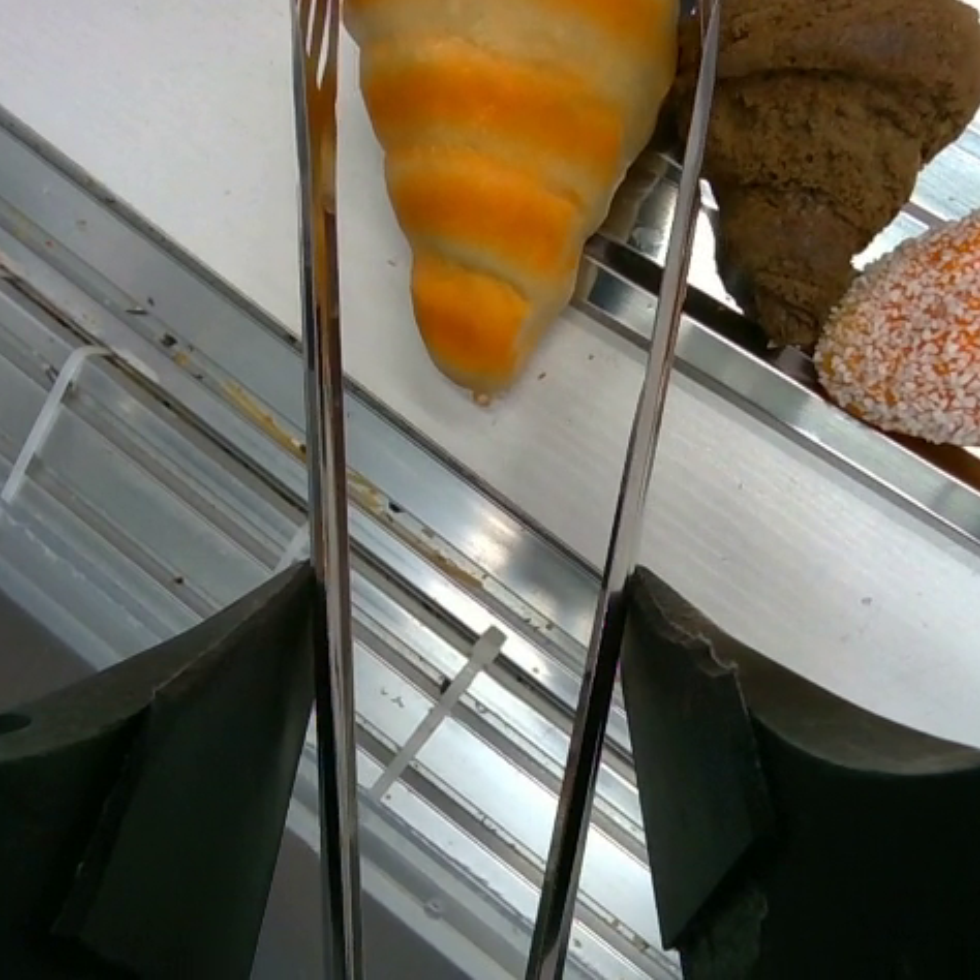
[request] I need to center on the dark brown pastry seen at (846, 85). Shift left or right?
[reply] Right.
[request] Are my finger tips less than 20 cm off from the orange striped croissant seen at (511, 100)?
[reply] Yes.
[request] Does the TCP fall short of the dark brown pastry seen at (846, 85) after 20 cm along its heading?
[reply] No.
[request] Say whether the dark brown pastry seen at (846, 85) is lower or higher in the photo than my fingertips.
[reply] Higher.
